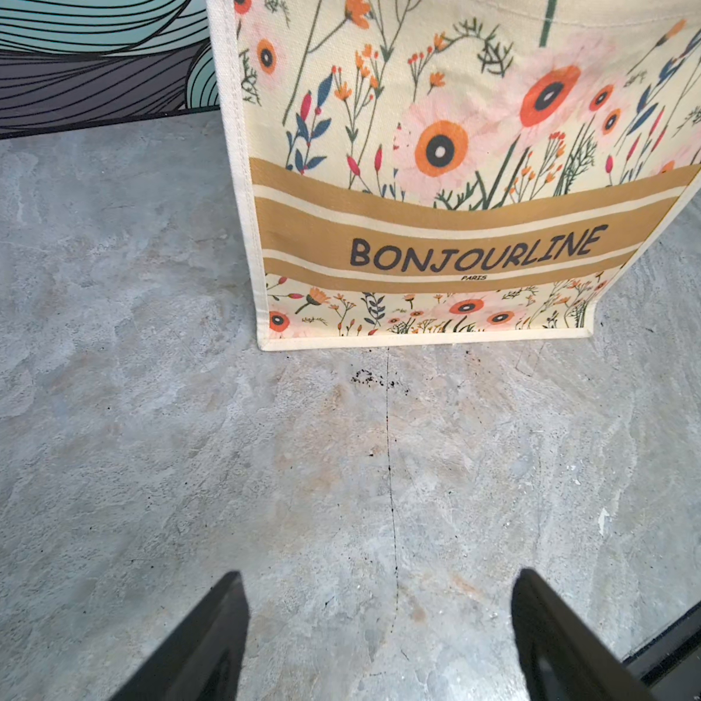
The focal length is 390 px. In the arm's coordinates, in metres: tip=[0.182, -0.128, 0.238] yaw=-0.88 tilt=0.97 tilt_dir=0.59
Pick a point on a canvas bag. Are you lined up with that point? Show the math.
Canvas bag: pixel (471, 152)
Spot straight below the gripper: (340, 585)
Offset right in the picture ≈ 0.062 m
Offset up in the picture ≈ 0.215 m
Picture right, in the arm's axes = (cos(yaw), sin(yaw)) = (cos(-0.88), sin(-0.88)) = (0.637, -0.771)
Picture up, in the arm's axes = (-sin(yaw), cos(yaw)) = (0.771, 0.637)
Move = offset right · picture right + offset up · picture up = 0.062 · (0.637, -0.771) + 0.215 · (0.771, 0.637) = (0.205, 0.089) m
New position = tip + move = (0.182, -0.128) + (0.205, 0.089) = (0.387, -0.039) m
Distance to move = √(0.205² + 0.089²) = 0.223 m
Lined up (within 0.02 m)? 0.223 ≥ 0.02, so no
